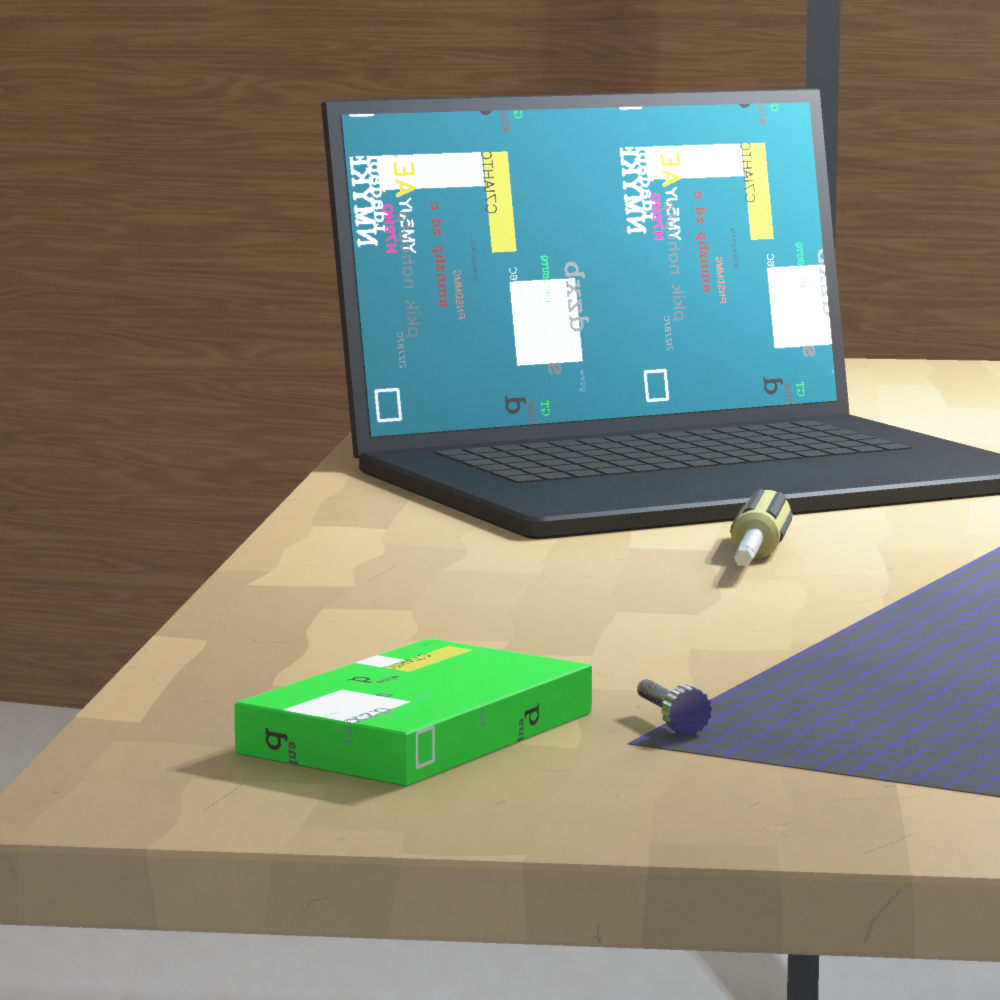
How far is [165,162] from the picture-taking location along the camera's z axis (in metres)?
4.17

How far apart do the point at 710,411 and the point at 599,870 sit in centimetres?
87.6

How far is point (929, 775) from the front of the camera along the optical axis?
44.53 inches

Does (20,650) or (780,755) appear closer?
(780,755)

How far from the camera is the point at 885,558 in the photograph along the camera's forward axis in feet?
5.01

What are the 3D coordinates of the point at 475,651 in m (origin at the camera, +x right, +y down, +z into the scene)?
(-0.010, 0.063, 1.239)

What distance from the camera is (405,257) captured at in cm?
178.7

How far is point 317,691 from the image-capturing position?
1173mm

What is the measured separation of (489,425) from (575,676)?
610mm

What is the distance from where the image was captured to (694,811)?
3.563ft

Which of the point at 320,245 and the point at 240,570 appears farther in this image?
the point at 320,245

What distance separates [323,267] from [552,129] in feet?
7.54

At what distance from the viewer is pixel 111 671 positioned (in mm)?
4338

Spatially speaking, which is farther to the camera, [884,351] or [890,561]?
[884,351]

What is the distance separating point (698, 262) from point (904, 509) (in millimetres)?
282

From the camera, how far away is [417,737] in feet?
3.67

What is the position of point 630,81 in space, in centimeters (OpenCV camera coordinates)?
(17.1, -54.9, 392.0)
